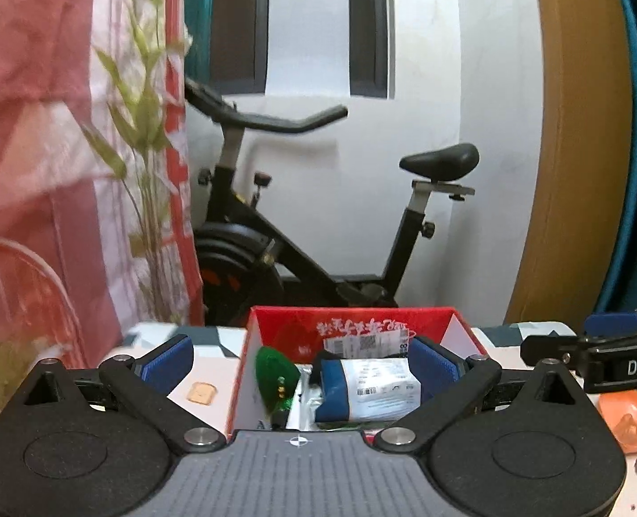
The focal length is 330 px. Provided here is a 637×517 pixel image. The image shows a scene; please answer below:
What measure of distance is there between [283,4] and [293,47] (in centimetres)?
21.5

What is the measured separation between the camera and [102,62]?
0.385m

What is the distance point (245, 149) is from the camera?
3.827 feet

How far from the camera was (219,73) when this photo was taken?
3.945 ft

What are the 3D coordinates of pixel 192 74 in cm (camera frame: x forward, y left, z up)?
(119.5, 52.6, 79.0)

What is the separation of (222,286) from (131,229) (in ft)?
1.616

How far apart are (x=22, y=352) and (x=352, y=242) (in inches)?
45.06

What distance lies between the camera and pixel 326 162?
1.185 metres

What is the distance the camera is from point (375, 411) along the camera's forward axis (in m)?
0.346

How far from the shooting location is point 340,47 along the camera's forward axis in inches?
44.98

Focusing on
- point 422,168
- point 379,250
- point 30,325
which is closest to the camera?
point 30,325

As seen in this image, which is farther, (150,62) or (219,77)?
(219,77)

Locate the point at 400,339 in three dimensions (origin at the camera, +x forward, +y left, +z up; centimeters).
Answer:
(48.5, -12.4, -12.2)

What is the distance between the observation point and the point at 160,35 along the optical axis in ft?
1.789

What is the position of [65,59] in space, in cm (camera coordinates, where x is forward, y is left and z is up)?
(29.9, 34.5, 28.0)

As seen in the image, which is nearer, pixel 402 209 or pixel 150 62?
pixel 150 62

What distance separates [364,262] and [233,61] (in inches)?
39.24

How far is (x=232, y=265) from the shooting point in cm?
100.2

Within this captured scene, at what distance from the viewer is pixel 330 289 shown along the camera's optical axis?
1.048m

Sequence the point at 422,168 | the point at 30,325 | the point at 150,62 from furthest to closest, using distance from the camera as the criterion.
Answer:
the point at 422,168, the point at 150,62, the point at 30,325

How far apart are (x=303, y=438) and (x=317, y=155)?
1.190m

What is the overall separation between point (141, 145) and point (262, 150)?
640mm

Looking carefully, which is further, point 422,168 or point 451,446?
point 422,168
